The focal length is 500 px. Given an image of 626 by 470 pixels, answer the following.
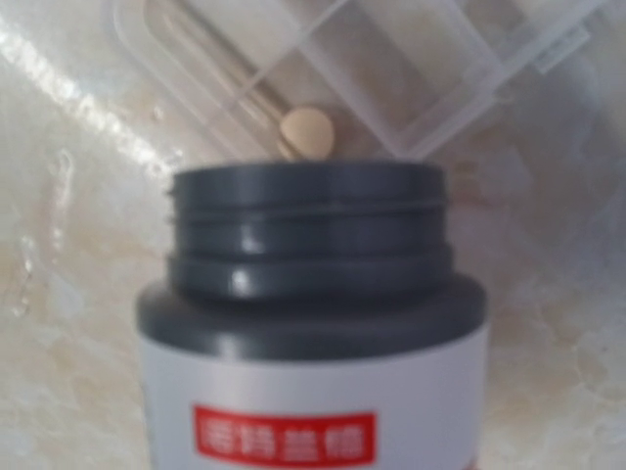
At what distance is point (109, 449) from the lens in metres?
0.169

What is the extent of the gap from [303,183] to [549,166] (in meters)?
0.076

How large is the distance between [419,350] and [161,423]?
0.117 ft

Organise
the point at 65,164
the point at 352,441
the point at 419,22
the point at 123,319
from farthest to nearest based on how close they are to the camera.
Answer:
1. the point at 123,319
2. the point at 65,164
3. the point at 419,22
4. the point at 352,441

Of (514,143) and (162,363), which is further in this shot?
(514,143)

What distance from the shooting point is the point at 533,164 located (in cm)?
11.1

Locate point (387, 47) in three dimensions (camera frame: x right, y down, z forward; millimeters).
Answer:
(17, -40, 102)

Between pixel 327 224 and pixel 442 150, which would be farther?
pixel 442 150

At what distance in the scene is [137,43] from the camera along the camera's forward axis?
4.11 inches

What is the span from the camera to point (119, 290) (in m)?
0.135

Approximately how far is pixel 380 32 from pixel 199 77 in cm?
4.1

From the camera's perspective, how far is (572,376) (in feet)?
0.455

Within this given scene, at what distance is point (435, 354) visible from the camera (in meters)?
0.060

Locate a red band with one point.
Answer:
[284,437]

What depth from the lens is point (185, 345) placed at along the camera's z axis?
61mm

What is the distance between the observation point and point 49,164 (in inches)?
4.69

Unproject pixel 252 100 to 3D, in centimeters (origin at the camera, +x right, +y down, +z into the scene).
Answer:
(-1.2, -3.0, 10.9)

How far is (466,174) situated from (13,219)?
121 millimetres
